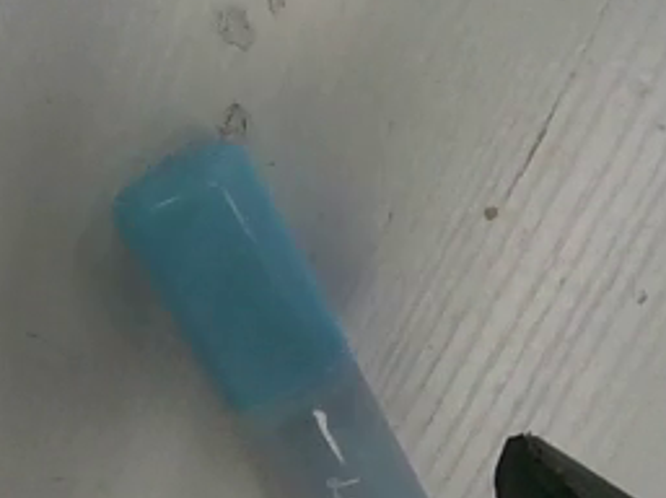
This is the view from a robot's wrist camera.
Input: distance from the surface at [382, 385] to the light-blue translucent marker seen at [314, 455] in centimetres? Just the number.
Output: 2.1
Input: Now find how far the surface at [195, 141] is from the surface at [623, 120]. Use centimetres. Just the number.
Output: 7.4
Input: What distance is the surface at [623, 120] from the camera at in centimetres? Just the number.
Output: 18.1
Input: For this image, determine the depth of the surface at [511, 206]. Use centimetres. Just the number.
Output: 18.1
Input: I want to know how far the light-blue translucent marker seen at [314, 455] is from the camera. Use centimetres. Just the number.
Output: 17.3
